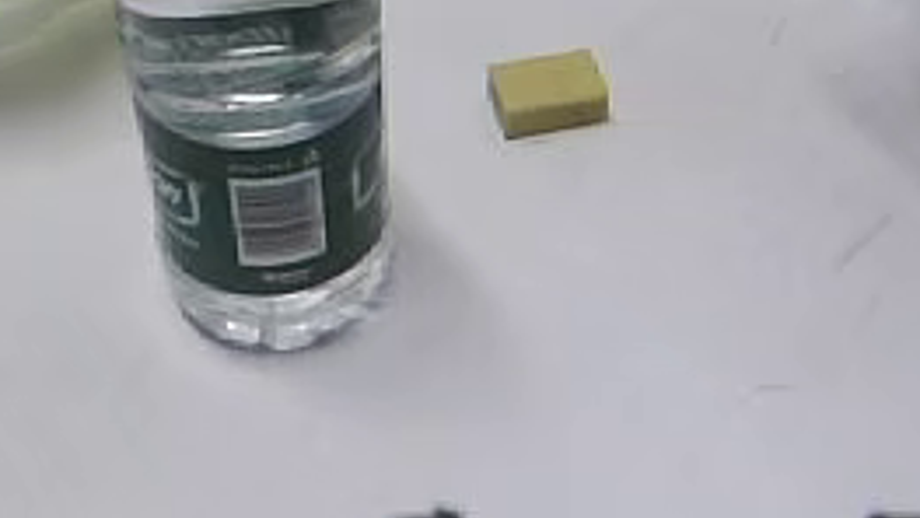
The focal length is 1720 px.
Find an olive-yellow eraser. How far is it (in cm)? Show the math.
Position in the image: (554, 92)
Opposite edges: (495, 102), (605, 84)
Size in pixels = sqrt((605 - 495)**2 + (102 - 84)**2) = 111 px
Real size ~ 3.3 cm
Distance from the camera = focal length * real size / size in pixels = 1720 * 3.3 / 111 = 51.1 cm
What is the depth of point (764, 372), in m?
0.45
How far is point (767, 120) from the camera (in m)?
0.51
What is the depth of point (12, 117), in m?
0.50
